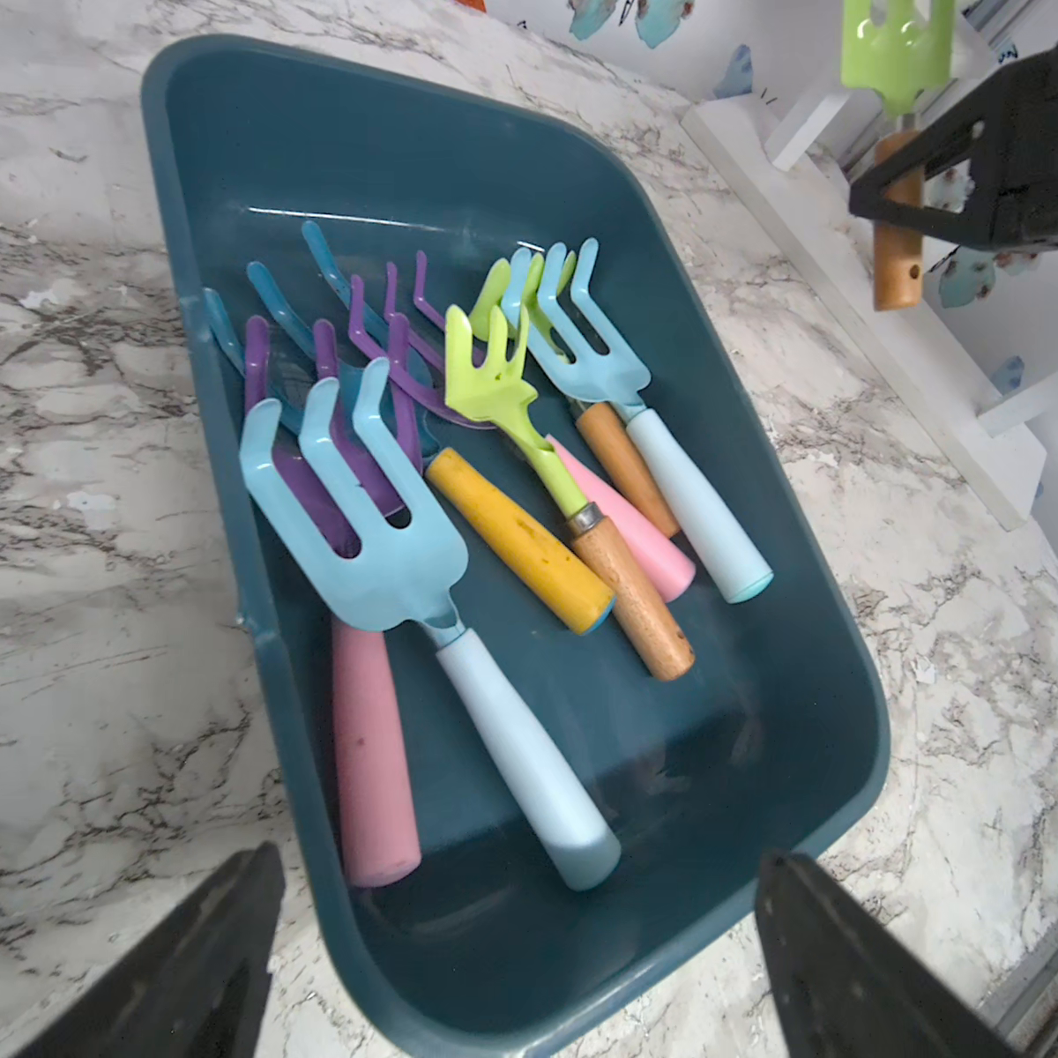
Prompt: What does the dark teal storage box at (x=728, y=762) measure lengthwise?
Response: around 35.0 cm

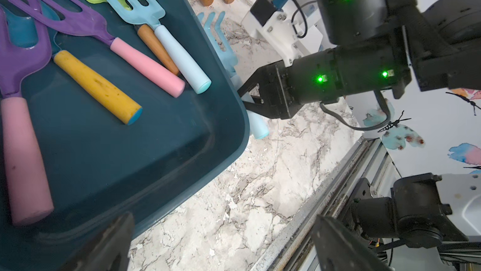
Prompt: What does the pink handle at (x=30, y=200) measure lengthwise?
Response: around 10.4 cm

